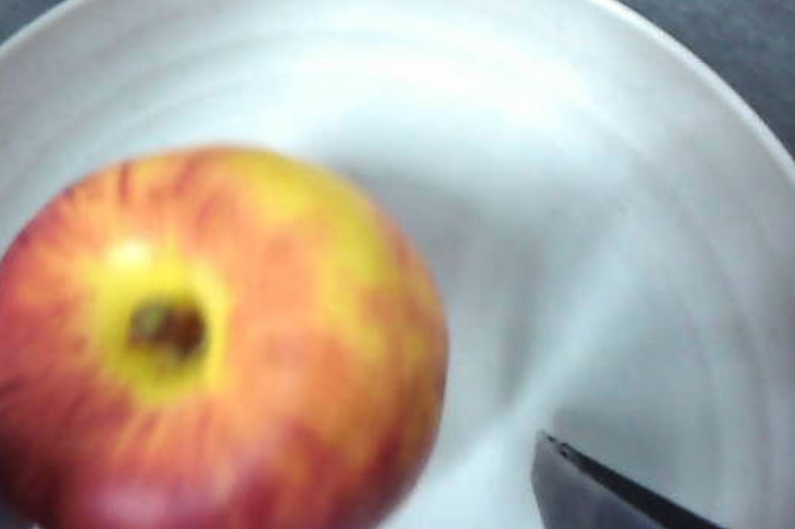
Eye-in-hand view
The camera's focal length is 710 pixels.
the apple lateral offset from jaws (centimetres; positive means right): -1.4
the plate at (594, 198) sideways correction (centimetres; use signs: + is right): 5.5
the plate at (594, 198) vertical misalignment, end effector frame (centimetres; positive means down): -4.3
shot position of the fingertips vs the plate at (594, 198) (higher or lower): lower
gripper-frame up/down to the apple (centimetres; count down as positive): -3.2
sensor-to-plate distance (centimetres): 13.8
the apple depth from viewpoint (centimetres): 9.0
